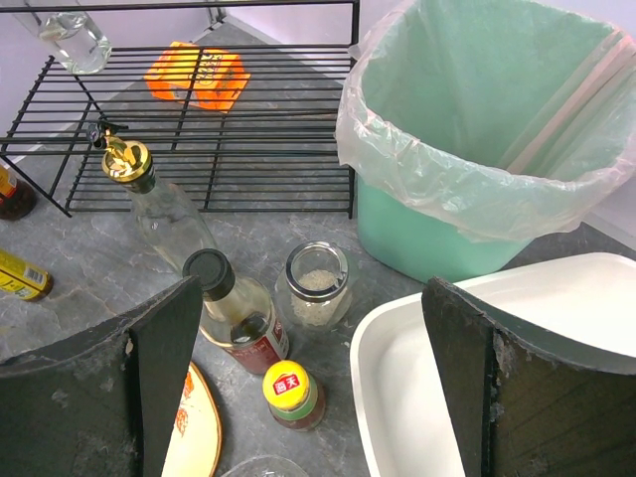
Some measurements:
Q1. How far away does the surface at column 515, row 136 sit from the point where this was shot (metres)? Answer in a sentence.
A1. Relative to the camera, the surface at column 515, row 136 sits at a depth of 0.454 metres.

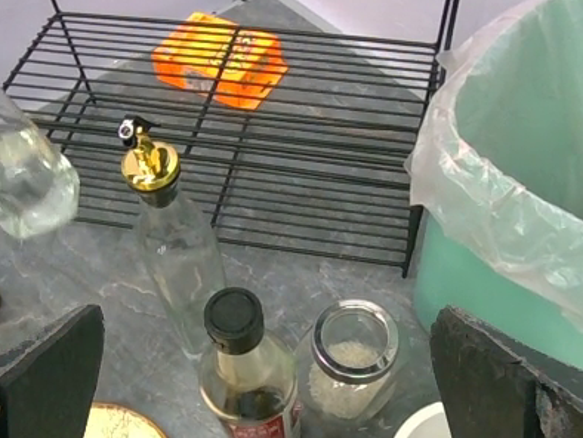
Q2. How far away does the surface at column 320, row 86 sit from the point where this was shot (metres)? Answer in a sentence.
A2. Relative to the camera, the surface at column 320, row 86 sits at a depth of 0.773 metres.

